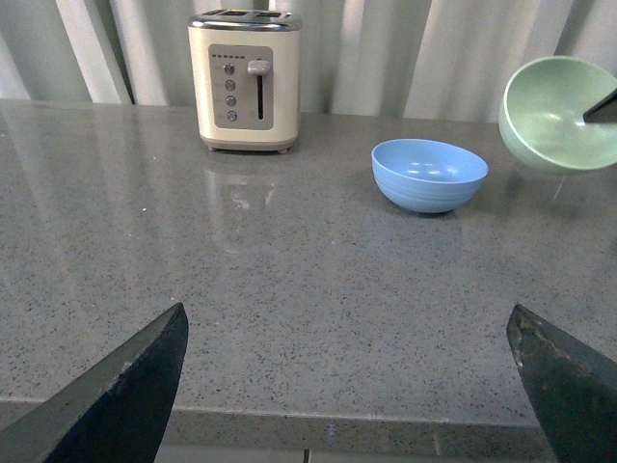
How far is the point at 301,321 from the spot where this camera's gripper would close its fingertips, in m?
0.201

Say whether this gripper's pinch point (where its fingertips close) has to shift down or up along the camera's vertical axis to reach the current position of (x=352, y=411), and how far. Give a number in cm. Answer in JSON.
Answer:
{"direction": "down", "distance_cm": 8.5}

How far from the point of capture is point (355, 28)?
70.4 centimetres

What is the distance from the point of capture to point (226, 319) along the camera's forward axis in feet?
0.971

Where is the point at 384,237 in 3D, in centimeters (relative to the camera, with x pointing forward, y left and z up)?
(40.4, -7.9, 0.0)

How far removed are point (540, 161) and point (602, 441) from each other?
0.402 metres

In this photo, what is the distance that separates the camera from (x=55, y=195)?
0.465 metres

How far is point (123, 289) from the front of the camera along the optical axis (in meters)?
0.322

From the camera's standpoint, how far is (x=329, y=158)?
0.594m

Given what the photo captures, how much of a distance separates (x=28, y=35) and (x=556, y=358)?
999 mm

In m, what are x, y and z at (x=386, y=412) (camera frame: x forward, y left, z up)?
(0.235, -0.048, -0.107)

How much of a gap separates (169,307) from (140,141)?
0.429 m

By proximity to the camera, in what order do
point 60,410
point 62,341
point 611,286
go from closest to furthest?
point 60,410
point 62,341
point 611,286

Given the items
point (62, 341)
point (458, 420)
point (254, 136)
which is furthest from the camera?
point (254, 136)

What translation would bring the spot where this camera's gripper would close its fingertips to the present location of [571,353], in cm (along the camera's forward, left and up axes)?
(-2.2, -4.6, -0.3)

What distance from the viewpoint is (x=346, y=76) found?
30.04 inches

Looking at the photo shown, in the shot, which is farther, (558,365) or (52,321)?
(52,321)

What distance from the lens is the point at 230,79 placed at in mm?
511

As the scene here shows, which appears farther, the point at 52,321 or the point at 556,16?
the point at 556,16

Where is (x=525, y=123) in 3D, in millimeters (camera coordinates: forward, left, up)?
(468, -267, 139)

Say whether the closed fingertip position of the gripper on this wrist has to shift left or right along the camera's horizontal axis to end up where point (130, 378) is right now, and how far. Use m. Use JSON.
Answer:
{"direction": "left", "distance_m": 0.043}

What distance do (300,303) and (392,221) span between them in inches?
6.78

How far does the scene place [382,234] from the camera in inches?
16.11

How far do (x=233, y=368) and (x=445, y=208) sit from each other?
288 mm

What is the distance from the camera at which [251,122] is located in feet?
1.783

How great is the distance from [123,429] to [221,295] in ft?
0.824

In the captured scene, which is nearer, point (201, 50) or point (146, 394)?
point (146, 394)
